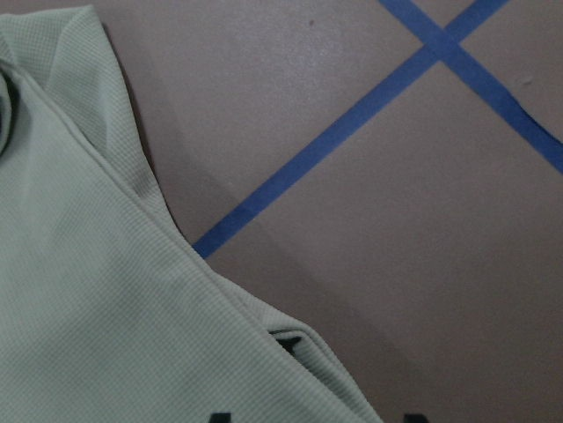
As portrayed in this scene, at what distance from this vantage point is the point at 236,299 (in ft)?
0.568

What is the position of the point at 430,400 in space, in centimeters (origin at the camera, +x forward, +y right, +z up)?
(16.1, 5.9, -7.5)

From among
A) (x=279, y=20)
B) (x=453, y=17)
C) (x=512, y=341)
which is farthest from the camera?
(x=279, y=20)

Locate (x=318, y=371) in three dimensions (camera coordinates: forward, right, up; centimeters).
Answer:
(16.6, 1.4, -6.6)

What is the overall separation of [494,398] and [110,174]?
0.628 feet

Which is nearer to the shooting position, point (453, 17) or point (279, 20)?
point (453, 17)

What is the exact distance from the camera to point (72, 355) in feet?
0.622

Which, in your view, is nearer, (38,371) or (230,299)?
(230,299)

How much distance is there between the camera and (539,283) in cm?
15.7

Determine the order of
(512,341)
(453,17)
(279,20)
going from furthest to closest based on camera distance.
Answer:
(279,20) > (453,17) > (512,341)

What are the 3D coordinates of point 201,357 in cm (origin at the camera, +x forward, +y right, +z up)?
(17.1, -3.4, -6.2)

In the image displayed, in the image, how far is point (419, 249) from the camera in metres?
0.171

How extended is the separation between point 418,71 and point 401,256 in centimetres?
8.2

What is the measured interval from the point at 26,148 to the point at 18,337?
0.098 metres

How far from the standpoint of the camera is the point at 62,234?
20.0cm

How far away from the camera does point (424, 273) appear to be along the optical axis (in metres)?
0.169

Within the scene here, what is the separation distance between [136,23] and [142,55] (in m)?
0.020

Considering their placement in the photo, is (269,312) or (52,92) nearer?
(269,312)

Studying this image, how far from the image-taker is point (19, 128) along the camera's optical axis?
22.4 centimetres

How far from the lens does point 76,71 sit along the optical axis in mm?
215

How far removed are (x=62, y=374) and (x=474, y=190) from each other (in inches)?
8.01

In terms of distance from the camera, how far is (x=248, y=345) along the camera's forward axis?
6.47 inches

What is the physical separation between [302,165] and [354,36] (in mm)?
66
